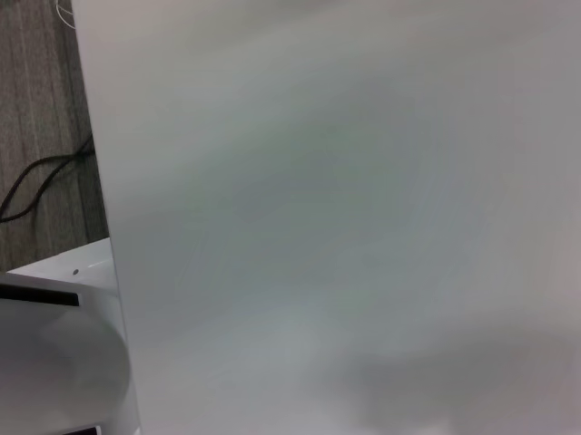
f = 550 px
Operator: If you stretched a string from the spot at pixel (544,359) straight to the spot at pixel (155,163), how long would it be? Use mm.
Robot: The distance is about 180 mm.
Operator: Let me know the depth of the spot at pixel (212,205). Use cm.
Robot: It's 24.2 cm away.
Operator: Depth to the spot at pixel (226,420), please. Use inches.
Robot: About 8.7 in from the camera.
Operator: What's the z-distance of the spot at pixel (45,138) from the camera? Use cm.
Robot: That's 128.6 cm.
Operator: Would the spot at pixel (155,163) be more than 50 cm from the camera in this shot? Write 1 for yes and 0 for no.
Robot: 0
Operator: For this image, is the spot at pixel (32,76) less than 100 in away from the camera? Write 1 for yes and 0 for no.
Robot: 1
